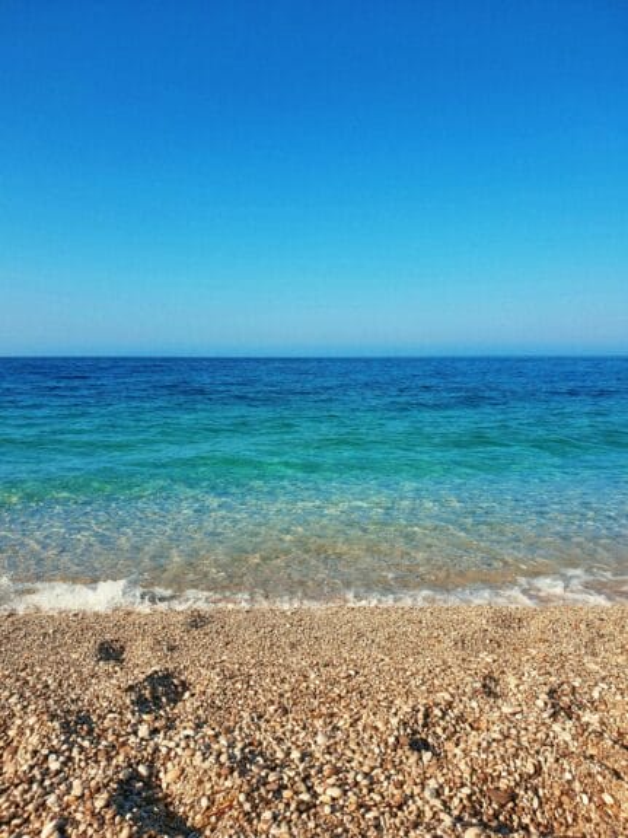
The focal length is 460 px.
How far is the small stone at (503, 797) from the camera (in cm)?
293.0
